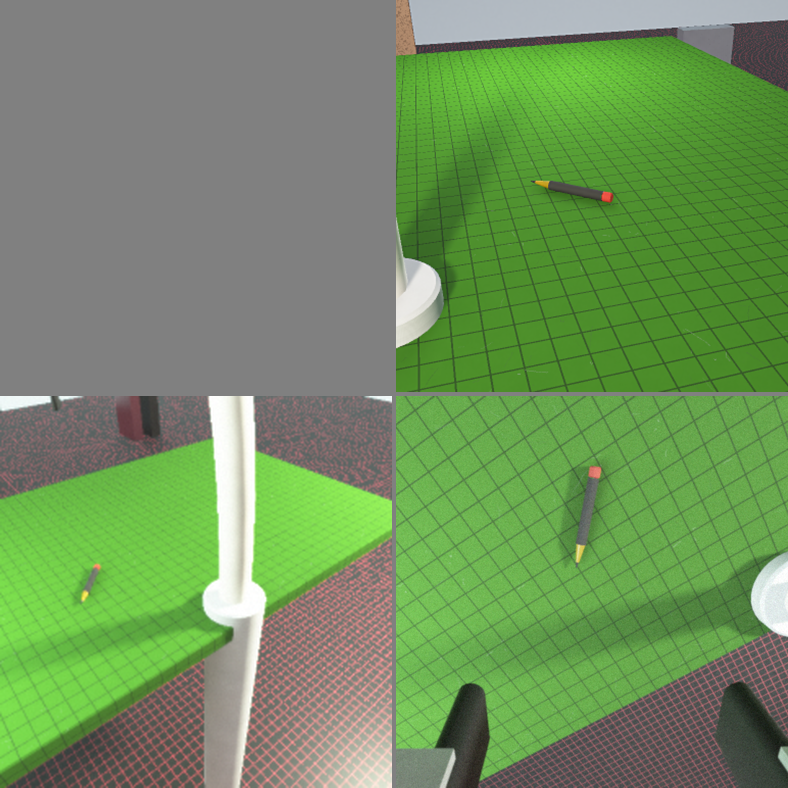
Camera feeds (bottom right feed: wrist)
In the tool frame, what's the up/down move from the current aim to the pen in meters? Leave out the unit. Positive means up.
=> 0.010
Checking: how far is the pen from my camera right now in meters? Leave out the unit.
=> 0.327
